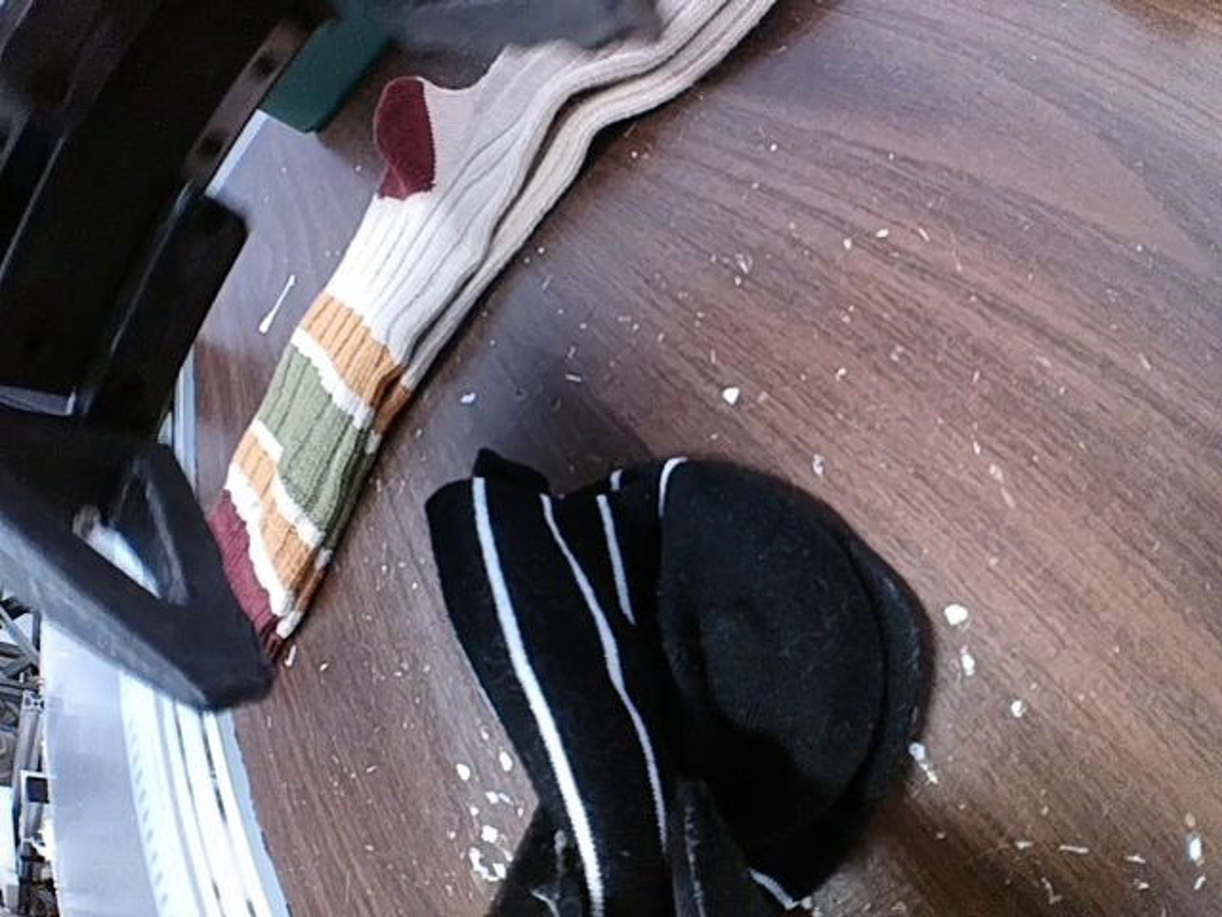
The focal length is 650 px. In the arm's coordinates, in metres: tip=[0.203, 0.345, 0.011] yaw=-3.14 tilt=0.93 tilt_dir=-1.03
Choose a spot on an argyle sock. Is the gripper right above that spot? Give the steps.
Argyle sock: at (694, 650)
Spot straight below the gripper: (630, 802)
Gap right in the image ≈ 0.015 m
Gap up in the image ≈ 0.024 m
Image right, in the arm's axes = (cos(yaw), sin(yaw)) = (cos(-3.14), sin(-3.14)) = (-1.000, -0.002)
Image up, in the arm's axes = (-sin(yaw), cos(yaw)) = (0.002, -1.000)
Move = gap right · image right + gap up · image up = 0.015 · (-1.000, -0.002) + 0.024 · (0.002, -1.000) = (-0.015, -0.024) m
Target = tip + move = (0.203, 0.345) + (-0.015, -0.024) = (0.188, 0.321) m
Length of the move = √((-0.015)² + (-0.024)²) = 0.028 m
Lined up (within 0.02 m)? 0.028 ≥ 0.02, so no
